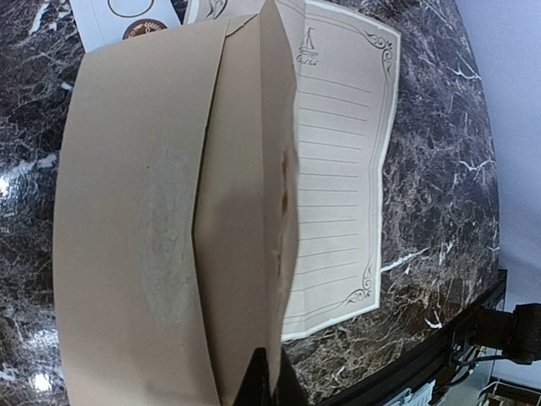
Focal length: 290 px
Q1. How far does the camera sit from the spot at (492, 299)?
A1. 418 mm

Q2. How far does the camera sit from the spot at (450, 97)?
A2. 345 mm

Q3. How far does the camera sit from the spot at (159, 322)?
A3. 138 mm

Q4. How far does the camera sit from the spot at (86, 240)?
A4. 134 mm

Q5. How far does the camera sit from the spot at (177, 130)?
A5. 142 mm

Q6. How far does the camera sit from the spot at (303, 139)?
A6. 206 mm

